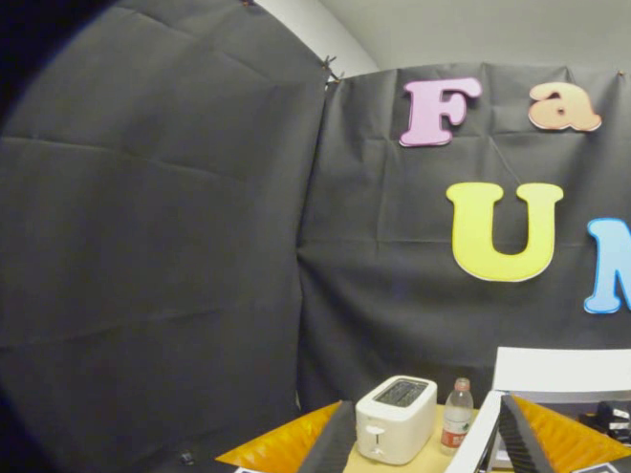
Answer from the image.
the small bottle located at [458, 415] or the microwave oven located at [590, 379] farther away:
small bottle
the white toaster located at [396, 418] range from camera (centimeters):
49.3
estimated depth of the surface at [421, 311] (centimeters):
83.9
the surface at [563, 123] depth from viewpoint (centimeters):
70.6
